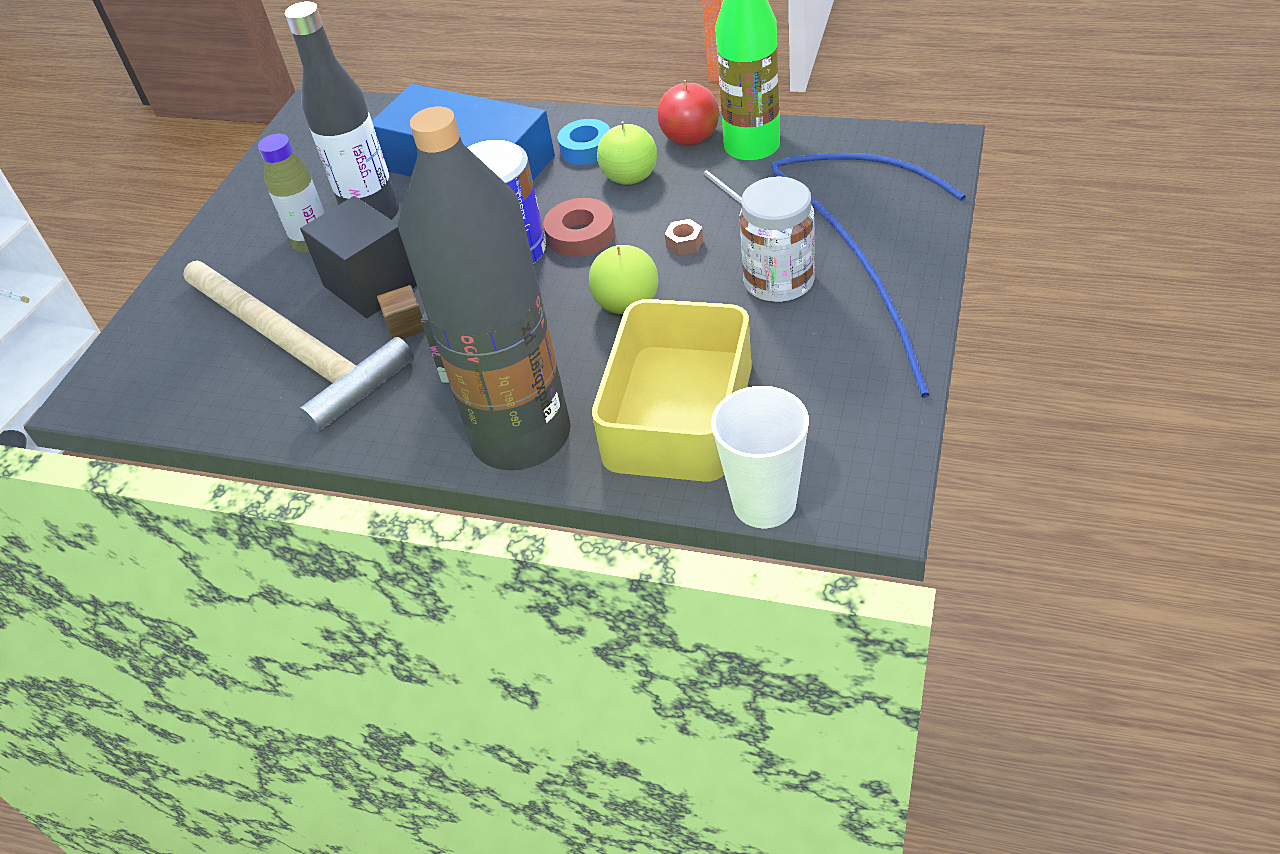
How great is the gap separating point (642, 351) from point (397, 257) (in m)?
0.26

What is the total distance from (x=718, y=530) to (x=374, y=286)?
1.414 ft

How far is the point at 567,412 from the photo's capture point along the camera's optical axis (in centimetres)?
99.7

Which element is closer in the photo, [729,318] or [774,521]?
[774,521]

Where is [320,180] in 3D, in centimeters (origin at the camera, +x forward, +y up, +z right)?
(130.1, 27.3, -35.4)

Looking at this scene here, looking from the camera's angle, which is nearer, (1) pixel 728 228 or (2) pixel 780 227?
(2) pixel 780 227

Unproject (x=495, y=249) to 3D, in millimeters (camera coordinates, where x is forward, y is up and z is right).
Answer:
(820, 124, -101)

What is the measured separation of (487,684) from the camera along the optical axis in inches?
26.14

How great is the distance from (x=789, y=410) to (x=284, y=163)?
1.919 feet

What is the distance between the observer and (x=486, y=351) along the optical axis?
87.9 centimetres

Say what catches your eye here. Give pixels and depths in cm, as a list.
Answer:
- bin [670, 387]: 102.1 cm

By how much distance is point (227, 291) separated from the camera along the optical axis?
1.15m

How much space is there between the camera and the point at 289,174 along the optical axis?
1.15 m

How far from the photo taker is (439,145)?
780 mm

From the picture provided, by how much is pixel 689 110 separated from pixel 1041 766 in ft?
3.37

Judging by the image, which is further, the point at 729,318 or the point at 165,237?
the point at 165,237

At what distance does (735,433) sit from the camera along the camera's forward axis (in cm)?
89.9

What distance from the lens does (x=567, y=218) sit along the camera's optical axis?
118.2cm
